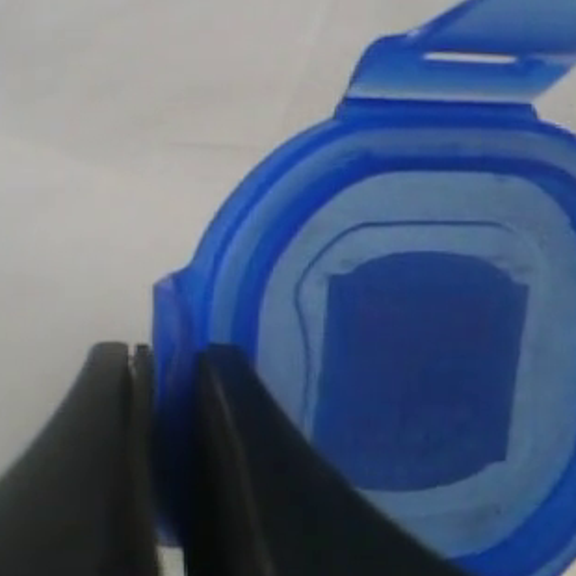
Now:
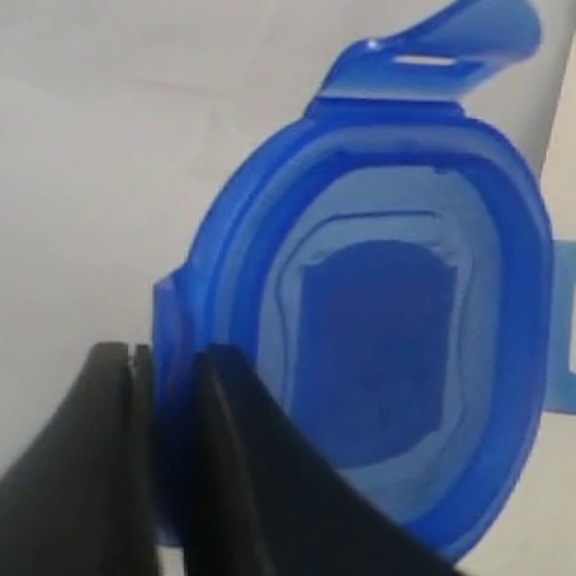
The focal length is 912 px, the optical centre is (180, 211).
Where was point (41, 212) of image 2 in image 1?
[85, 278]
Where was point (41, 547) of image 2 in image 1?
on the gripper
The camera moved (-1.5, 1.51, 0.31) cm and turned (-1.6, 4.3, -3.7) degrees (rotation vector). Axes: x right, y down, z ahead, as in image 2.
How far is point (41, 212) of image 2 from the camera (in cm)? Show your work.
In image 1: (85, 278)
Lens distortion: small
With the camera's turn undone = (85, 278) rotated by (1.6, -4.3, 3.7) degrees = (12, 244)
Shift in y = 244 − 212 = 32 px
Pixels from centre = 244 − 211 = 33 px
Depth = (focal length × move down − pixels from centre × move ahead) ÷ shift = (912 × 1.51 − 33 × 0.31) ÷ 32 = (1377.12 − 10.23) ÷ 32 = 1366.89 ÷ 32 = 42.7 cm
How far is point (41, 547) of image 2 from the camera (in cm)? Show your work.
In image 1: it moves with the camera, so can't triangulate
Depth by eye ≈ 6.8 cm
